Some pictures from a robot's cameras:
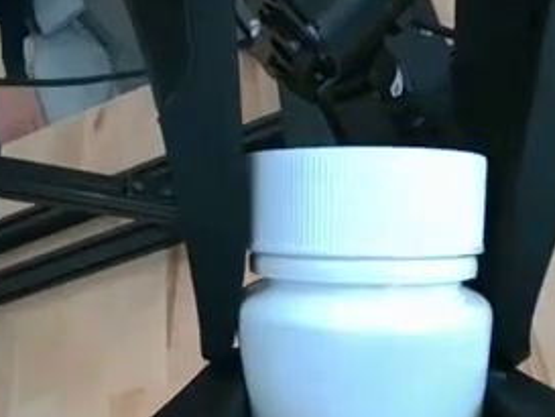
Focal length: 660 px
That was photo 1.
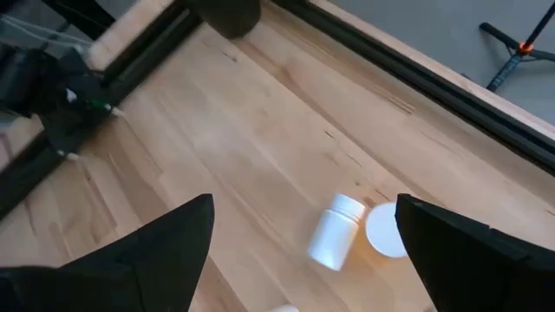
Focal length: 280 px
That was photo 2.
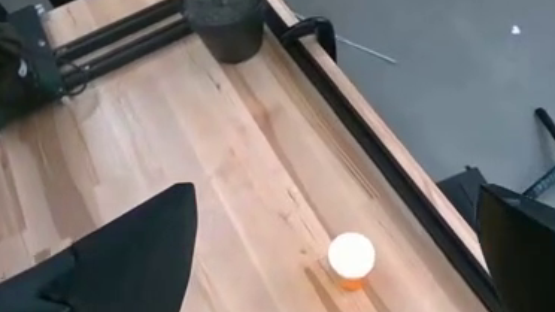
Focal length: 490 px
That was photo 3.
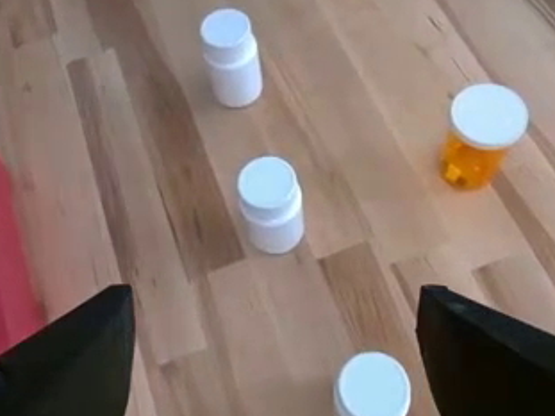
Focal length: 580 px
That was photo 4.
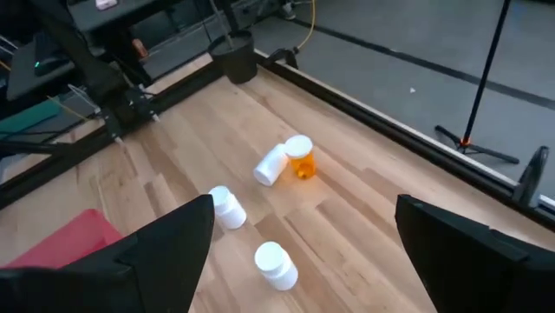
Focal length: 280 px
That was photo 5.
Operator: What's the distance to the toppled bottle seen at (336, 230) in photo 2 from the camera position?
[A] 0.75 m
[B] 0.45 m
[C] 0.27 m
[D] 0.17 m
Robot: [C] 0.27 m
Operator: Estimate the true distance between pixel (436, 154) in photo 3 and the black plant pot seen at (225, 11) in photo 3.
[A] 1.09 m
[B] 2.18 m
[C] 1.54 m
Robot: [A] 1.09 m
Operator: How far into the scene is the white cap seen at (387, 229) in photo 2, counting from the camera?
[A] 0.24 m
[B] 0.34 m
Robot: [A] 0.24 m
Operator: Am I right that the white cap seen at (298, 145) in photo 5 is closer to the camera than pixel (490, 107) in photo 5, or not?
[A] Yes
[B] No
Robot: [A] Yes
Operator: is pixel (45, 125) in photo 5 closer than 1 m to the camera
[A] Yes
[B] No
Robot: [B] No
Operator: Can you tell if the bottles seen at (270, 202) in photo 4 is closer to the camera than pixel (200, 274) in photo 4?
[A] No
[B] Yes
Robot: [B] Yes
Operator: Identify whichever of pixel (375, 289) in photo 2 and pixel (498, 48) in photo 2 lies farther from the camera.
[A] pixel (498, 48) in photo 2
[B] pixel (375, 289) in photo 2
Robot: [A] pixel (498, 48) in photo 2
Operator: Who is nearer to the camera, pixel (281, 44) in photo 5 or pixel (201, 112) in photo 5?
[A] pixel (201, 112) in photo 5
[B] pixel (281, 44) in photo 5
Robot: [A] pixel (201, 112) in photo 5
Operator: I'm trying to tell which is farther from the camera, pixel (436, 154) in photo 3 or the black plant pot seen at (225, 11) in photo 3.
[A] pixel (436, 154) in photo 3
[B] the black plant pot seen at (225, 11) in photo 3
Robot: [A] pixel (436, 154) in photo 3
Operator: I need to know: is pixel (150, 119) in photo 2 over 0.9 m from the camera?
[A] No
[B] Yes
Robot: [A] No
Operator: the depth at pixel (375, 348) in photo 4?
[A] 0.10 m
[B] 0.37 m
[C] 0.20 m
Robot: [B] 0.37 m
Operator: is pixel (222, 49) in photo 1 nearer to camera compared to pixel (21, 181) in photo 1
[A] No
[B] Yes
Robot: [B] Yes
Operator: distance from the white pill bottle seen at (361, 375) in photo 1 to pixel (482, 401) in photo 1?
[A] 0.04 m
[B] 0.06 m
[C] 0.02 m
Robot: [C] 0.02 m
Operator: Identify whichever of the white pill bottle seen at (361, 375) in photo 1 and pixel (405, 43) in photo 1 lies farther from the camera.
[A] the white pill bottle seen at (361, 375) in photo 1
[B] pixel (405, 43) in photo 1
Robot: [B] pixel (405, 43) in photo 1
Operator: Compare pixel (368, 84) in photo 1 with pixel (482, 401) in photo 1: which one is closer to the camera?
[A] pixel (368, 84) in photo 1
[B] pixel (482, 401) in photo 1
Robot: [B] pixel (482, 401) in photo 1
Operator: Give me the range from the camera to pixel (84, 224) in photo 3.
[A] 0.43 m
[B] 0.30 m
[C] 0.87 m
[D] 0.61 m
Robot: [D] 0.61 m
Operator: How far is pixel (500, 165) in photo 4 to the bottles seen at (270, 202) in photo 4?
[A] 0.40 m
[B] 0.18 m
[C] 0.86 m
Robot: [B] 0.18 m
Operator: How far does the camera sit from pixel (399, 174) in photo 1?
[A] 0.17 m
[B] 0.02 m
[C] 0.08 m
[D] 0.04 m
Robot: [C] 0.08 m
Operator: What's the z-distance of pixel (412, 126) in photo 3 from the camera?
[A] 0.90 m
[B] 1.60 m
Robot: [B] 1.60 m
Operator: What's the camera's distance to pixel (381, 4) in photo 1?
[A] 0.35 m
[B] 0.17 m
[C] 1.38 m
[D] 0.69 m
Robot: [A] 0.35 m
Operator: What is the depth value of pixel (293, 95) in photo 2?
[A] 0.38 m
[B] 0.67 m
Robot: [A] 0.38 m
